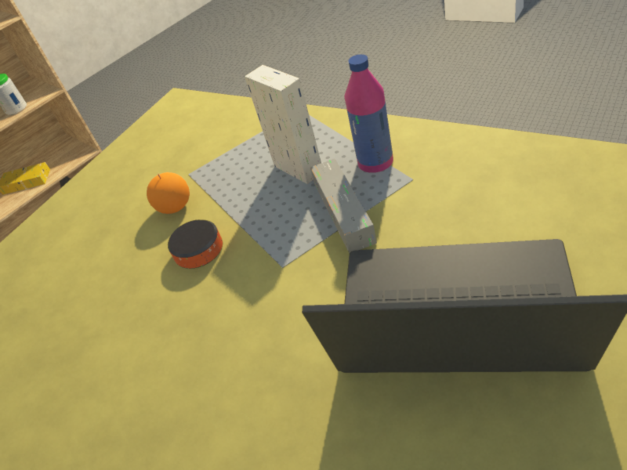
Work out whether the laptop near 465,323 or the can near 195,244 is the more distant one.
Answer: can
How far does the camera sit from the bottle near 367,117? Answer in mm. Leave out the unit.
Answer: 906
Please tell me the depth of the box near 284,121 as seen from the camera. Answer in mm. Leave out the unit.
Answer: 919
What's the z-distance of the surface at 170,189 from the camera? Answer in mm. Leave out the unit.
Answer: 980
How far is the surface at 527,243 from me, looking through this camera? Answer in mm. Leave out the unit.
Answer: 791
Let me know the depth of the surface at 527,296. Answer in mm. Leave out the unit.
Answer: 729
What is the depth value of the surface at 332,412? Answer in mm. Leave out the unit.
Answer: 688
